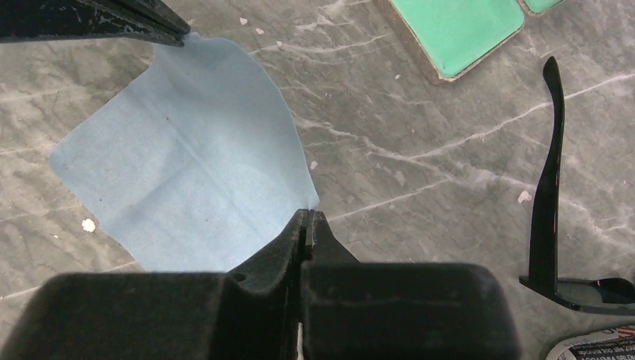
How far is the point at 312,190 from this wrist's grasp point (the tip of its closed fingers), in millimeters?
47

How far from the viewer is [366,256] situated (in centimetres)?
20.1

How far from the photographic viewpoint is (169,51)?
177mm

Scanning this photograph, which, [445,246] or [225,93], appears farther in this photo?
[445,246]

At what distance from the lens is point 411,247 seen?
0.205 meters

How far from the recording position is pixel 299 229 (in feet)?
0.378

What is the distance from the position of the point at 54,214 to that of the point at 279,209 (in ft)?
0.408

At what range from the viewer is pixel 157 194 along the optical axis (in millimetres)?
185

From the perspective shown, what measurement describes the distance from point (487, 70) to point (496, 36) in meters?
0.022

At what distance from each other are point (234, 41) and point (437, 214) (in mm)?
162

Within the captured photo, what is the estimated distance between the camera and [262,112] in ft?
0.612

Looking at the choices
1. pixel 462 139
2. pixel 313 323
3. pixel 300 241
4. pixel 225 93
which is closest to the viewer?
pixel 313 323

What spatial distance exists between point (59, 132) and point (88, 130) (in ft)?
0.050

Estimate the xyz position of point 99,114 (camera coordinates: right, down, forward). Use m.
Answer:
(-0.126, -0.036, 0.180)

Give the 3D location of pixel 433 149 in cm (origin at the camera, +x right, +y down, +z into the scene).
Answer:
(7.0, -1.8, 20.5)

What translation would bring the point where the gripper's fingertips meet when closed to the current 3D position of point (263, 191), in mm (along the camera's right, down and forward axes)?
(-29, -11, 42)

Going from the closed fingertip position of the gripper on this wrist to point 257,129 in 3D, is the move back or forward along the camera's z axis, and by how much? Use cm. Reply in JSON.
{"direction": "forward", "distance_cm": 3.8}

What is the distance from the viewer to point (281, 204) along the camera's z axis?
0.630 ft

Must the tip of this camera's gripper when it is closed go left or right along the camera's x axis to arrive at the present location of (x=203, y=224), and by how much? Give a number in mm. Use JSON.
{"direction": "left", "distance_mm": 64}

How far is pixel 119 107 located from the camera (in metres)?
0.182

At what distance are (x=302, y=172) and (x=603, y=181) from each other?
0.682 feet

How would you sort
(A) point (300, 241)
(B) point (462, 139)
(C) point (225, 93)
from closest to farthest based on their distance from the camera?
1. (A) point (300, 241)
2. (C) point (225, 93)
3. (B) point (462, 139)

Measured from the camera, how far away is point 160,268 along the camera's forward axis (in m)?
0.186

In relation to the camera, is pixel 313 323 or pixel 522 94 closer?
pixel 313 323

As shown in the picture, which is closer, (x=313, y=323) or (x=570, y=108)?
(x=313, y=323)

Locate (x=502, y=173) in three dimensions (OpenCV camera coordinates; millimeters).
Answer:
(117, -3, 212)

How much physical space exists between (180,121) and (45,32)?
0.102m
